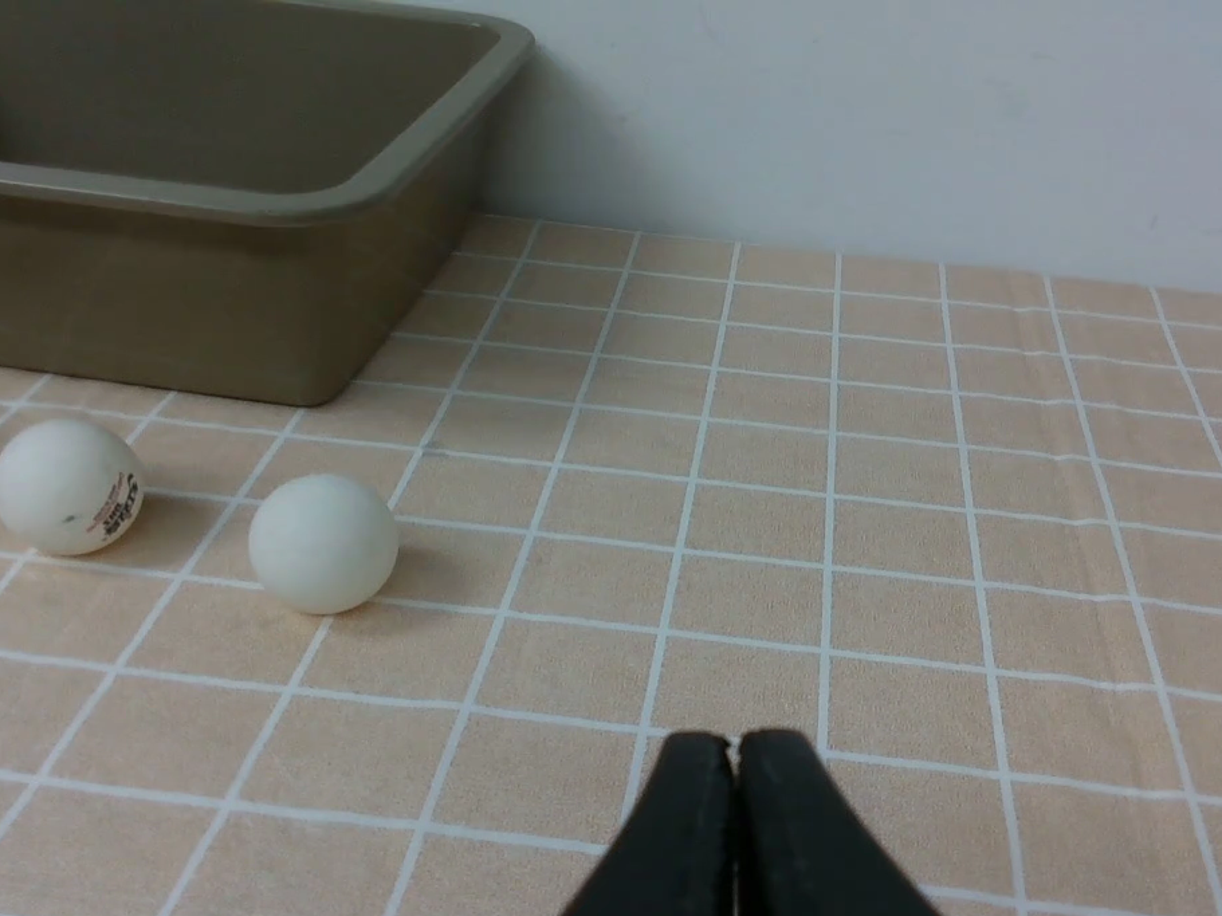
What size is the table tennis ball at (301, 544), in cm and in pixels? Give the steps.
Real span ≈ 3.9 cm
Opposite edges: (248, 544), (397, 544)
Apparent span = 397 - 248 = 149 px
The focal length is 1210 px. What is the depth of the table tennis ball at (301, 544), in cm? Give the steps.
Depth = focal length × real span / apparent span = 1210 × 3.9 / 149 = 31.7 cm
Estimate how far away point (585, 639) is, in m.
0.351
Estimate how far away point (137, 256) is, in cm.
39.0
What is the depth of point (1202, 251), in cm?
55.6
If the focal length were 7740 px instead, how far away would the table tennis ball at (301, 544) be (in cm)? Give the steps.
Depth = focal length × real span / apparent span = 7740 × 3.9 / 149 = 202.6 cm
